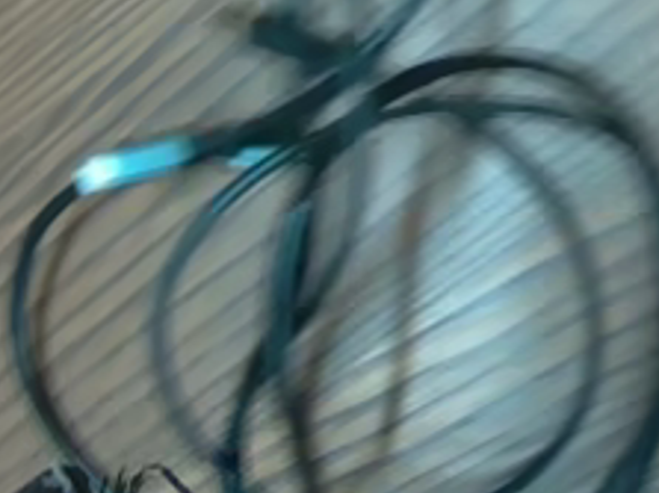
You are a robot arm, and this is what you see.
The scene depth at pixel <175, 134> is 302 mm.
From the lens, pixel <438, 349> is about 285 mm away.
The estimated depth of pixel <468, 467> from the camera is 286 mm.
